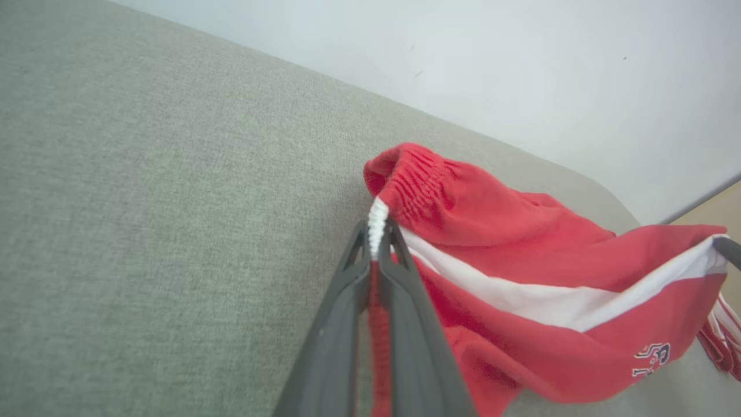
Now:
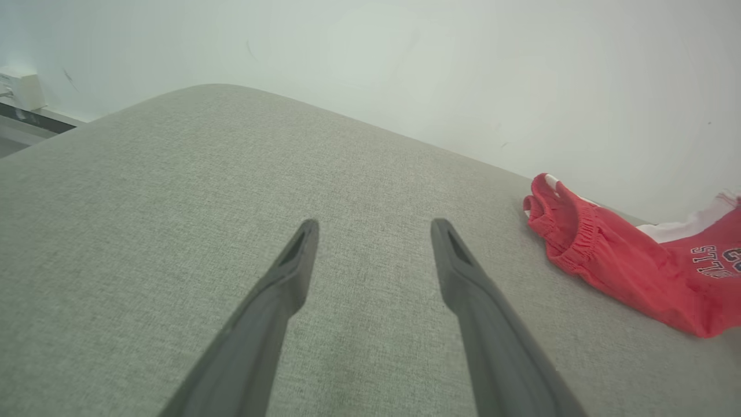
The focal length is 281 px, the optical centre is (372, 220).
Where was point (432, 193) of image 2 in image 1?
[306, 177]
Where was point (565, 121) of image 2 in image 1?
[485, 48]
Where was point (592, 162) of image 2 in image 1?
[507, 99]
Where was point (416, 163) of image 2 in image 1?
[285, 115]
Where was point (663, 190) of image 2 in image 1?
[566, 130]
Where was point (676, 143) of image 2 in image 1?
[587, 81]
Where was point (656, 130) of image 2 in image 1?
[572, 65]
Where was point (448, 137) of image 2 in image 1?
[348, 62]
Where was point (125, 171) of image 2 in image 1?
out of view
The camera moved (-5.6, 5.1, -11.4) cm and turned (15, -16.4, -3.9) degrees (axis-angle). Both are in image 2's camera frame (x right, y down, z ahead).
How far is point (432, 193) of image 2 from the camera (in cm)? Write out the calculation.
In image 1: (306, 177)
Lens distortion: small
With the camera's turn undone = (306, 177) rotated by (-15, 16.4, 3.9) degrees = (389, 250)
Shift in y = 250 - 193 = 57 px
Pixels from centre = 250 - 220 = 30 px
Depth = (focal length × move down - pixels from centre × move ahead) / shift = (281 × 5.1 - 30 × (-11.4)) / 57 = (1433.1 - (-342)) / 57 = 1775.1 / 57 = 31.1 cm
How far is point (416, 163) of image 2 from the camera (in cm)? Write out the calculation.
In image 1: (285, 115)
Lens distortion: small
With the camera's turn undone = (285, 115) rotated by (-15, 16.4, 3.9) degrees = (375, 193)
Shift in x = 375 - 416 = -41 px
Pixels from centre = 375 - 372 = 3 px
Depth = (focal length × move right - pixels from centre × move ahead) / shift = (281 × (-5.6) - 3 × (-11.4)) / (-41) = (-1573.6 - (-34.2)) / (-41) = -1539.4 / (-41) = 37.5 cm
